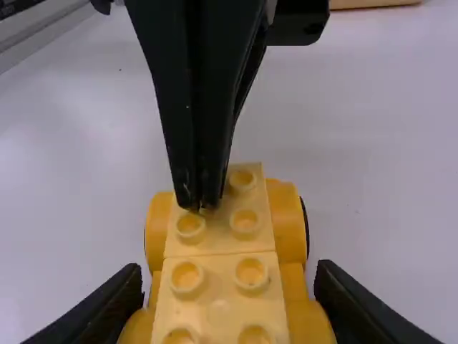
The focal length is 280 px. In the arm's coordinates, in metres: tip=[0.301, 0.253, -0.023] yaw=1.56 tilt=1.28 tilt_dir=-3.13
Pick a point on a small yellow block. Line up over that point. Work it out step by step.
Small yellow block: at (218, 299)
Going straight down, the gripper lands at: (231, 278)
Offset right in the image ≈ -0.002 m
Offset up in the image ≈ -0.016 m
Image right, in the arm's axes = (cos(yaw), sin(yaw)) = (cos(1.56), sin(1.56)) = (0.011, 1.000)
Image up, in the arm's axes = (-sin(yaw), cos(yaw)) = (-1.000, 0.011)
Move = offset right * image right + offset up * image up = -0.002 * (0.011, 1.000) + (-0.016) * (-1.000, 0.011) = (0.016, -0.002) m
Target = tip + move = (0.301, 0.253) + (0.016, -0.002) = (0.317, 0.251) m
Distance to move = sqrt(0.016^2 + (-0.002)^2) = 0.016 m
Lined up already (within 0.02 m)? 0.016 < 0.02, so yes
